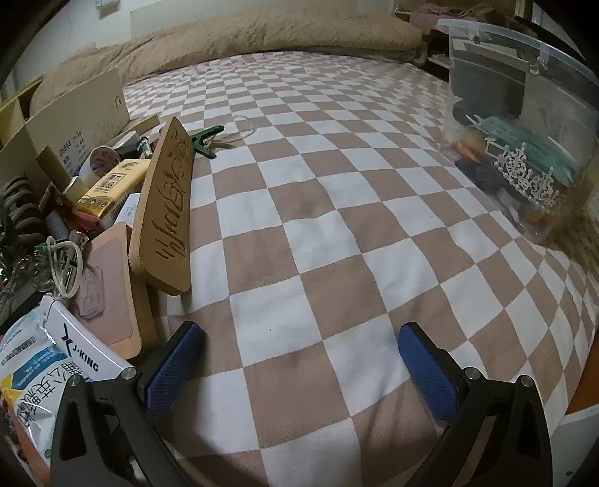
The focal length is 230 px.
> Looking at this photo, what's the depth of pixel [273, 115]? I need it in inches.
Pixel [273, 115] sits about 9.9 inches away.
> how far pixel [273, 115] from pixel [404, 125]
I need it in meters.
Estimated: 0.184 meters.
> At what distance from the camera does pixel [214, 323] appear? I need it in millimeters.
104 millimeters from the camera.
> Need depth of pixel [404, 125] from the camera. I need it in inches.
Its depth is about 10.5 inches.
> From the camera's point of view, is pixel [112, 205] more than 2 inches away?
Yes.
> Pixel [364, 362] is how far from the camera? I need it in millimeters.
It's 93 millimeters away.
